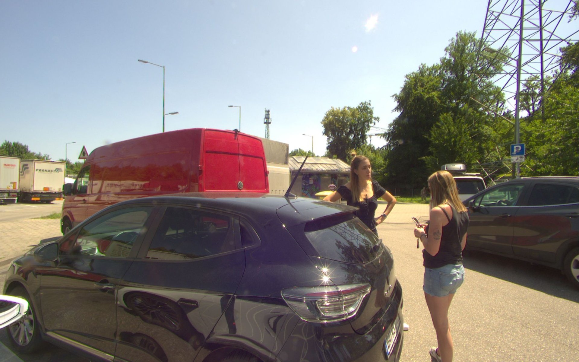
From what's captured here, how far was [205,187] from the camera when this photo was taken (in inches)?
194

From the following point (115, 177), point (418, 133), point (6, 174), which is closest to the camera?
point (115, 177)

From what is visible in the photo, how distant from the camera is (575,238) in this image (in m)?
4.31

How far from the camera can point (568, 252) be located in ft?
14.5

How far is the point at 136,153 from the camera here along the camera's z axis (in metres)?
6.10

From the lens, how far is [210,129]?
16.8 feet

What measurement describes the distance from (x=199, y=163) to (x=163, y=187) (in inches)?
39.8

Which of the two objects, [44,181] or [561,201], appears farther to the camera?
[44,181]

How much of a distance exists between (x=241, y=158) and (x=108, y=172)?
3.45 m

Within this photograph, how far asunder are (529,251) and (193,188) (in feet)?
18.7

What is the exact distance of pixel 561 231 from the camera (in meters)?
4.48

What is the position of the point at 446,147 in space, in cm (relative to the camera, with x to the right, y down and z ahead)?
(1680, -399, 3184)

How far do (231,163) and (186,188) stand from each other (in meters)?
0.90

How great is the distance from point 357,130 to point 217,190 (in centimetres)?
6080

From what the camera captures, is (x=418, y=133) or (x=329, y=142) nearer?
(x=418, y=133)

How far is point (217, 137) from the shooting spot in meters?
5.18

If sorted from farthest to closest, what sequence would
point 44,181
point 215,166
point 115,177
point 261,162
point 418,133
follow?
point 418,133 > point 44,181 > point 115,177 > point 261,162 > point 215,166

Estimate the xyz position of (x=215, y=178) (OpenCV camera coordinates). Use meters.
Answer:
(-1.28, -0.13, 5.10)

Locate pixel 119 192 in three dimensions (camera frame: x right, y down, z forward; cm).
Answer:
(-364, 12, 632)

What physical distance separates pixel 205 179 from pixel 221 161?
47 centimetres

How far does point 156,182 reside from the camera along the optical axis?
5542 mm

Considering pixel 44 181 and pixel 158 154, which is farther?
pixel 44 181

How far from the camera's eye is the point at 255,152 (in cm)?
592
